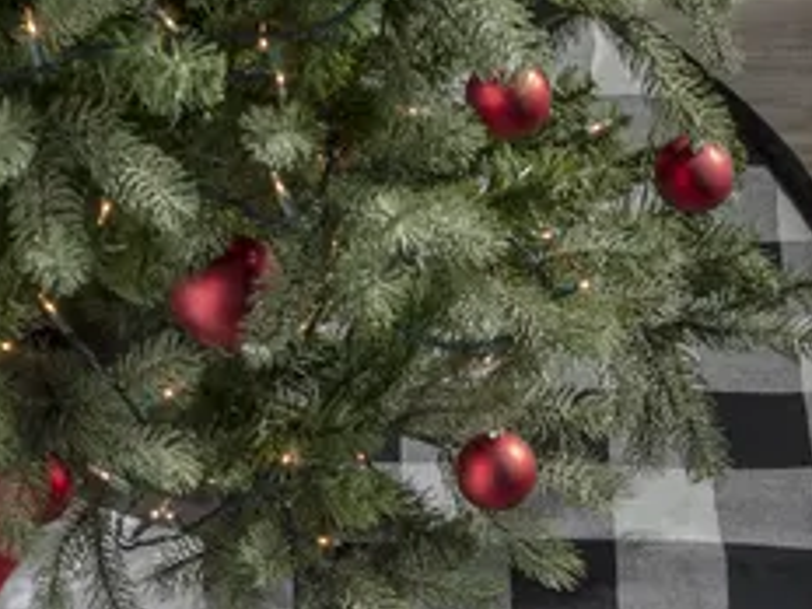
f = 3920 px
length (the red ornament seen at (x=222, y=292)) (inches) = 3
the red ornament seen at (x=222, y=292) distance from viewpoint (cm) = 239
